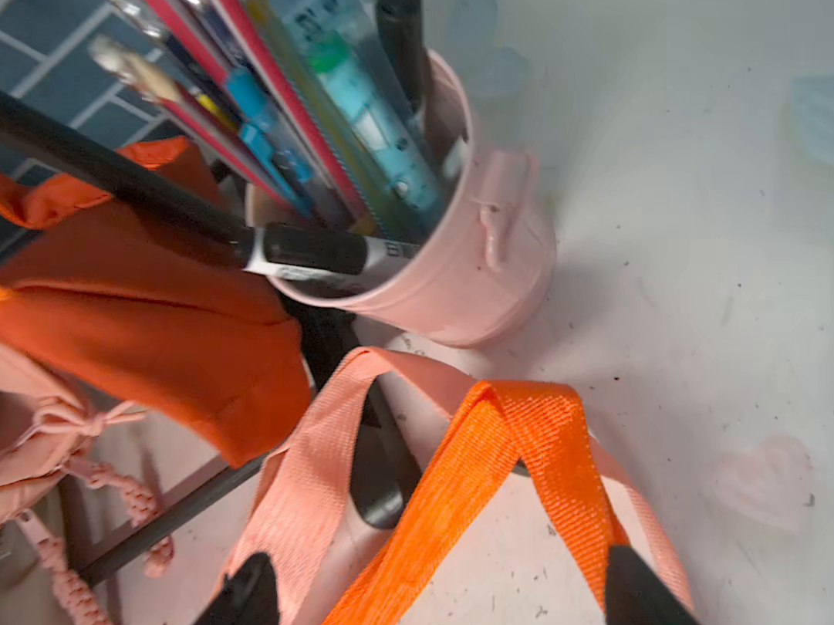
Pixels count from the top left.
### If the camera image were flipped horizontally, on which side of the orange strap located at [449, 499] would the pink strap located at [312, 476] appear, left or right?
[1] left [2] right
[2] right

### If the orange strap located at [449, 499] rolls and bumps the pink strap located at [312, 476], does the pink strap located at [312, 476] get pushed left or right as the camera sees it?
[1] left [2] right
[1] left

